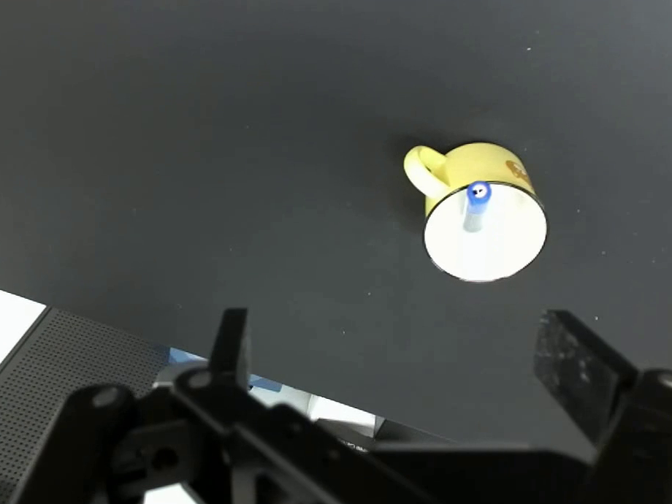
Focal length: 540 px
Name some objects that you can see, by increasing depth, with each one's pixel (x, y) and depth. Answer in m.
blue marker: [478, 193], 0.384 m
yellow enamel mug: [486, 220], 0.418 m

